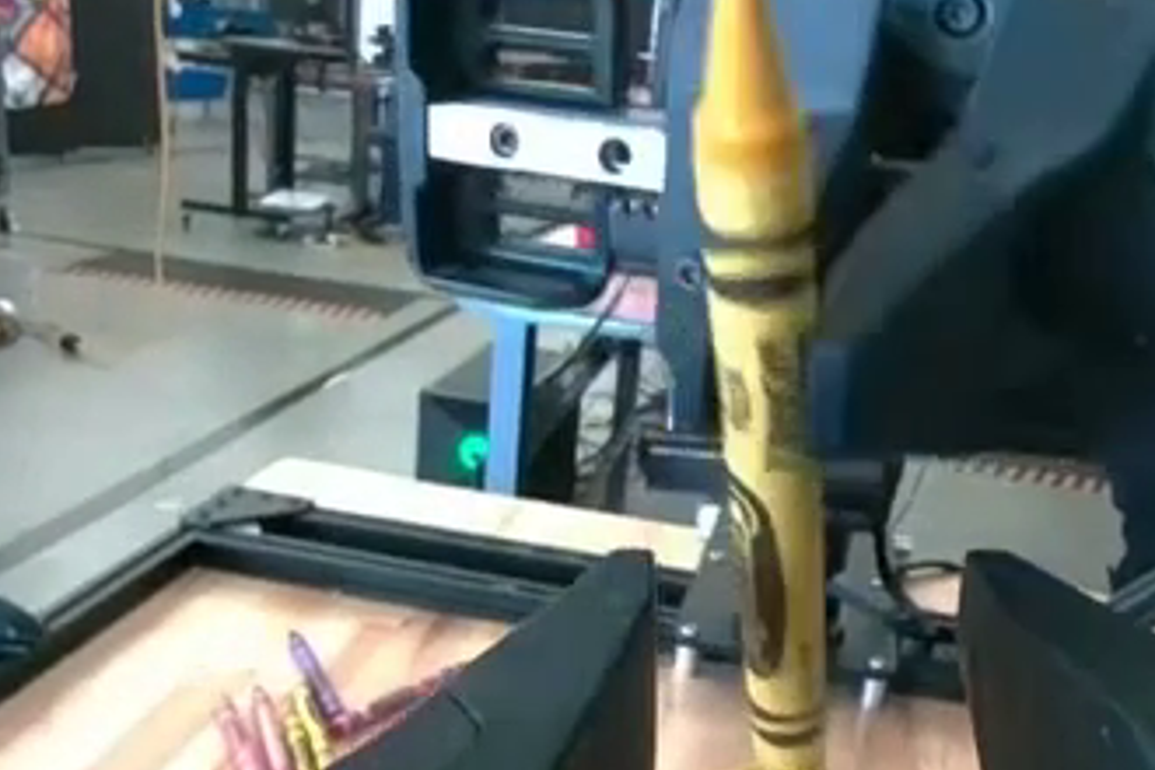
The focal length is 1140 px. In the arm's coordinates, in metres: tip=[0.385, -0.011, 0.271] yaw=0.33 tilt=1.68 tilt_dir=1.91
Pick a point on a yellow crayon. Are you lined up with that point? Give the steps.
Yellow crayon: pixel (750, 124)
Going straight down, the gripper lands at: (825, 610)
Offset right in the image ≈ -0.012 m
Offset up in the image ≈ -0.020 m, ignoring height (the point only appears above the landing spot because of the viewpoint)
Image right, in the arm's axes = (cos(yaw), sin(yaw)) = (cos(0.33), sin(0.33)) = (0.946, 0.324)
Image up, in the arm's axes = (-sin(yaw), cos(yaw)) = (-0.324, 0.946)
Move = offset right * image right + offset up * image up = -0.012 * (0.946, 0.324) + (-0.020) * (-0.324, 0.946) = (-0.005, -0.023) m
New position = tip + move = (0.385, -0.011) + (-0.005, -0.023) = (0.380, -0.034) m
Length of the move = sqrt((-0.005)^2 + (-0.023)^2) = 0.024 m
Lined up (within 0.02 m)? 0.024 >= 0.02, so no
